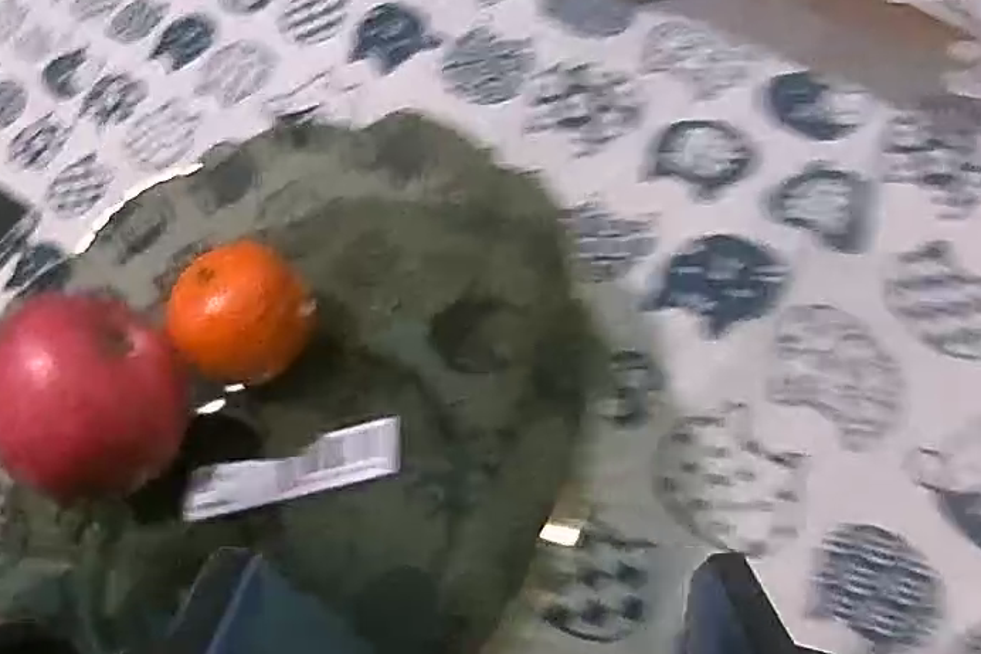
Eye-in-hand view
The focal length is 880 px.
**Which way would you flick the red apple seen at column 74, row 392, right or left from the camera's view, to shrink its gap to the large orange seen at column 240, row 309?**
Right.

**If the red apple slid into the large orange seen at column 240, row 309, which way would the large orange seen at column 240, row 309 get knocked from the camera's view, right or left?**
Right.

